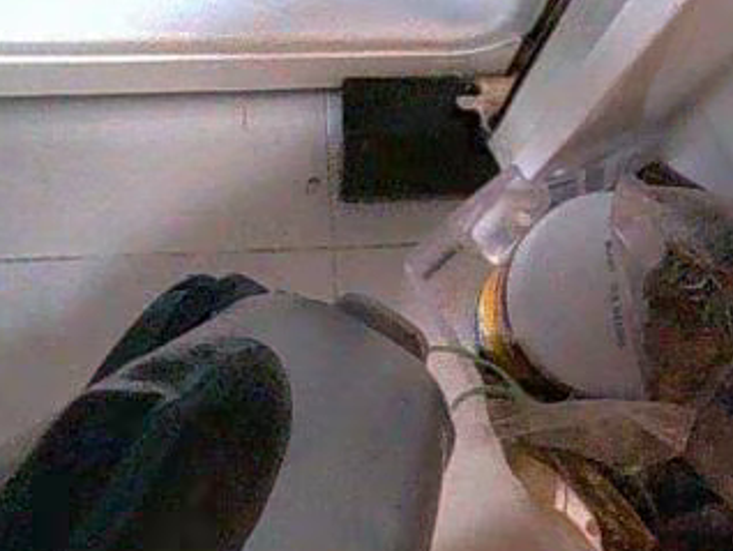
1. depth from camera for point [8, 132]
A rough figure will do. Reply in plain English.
The camera is 572 mm from point [8, 132].
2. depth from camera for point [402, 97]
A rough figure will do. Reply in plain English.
The camera is 574 mm from point [402, 97].
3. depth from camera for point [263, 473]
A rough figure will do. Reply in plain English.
The camera is 100 mm from point [263, 473].
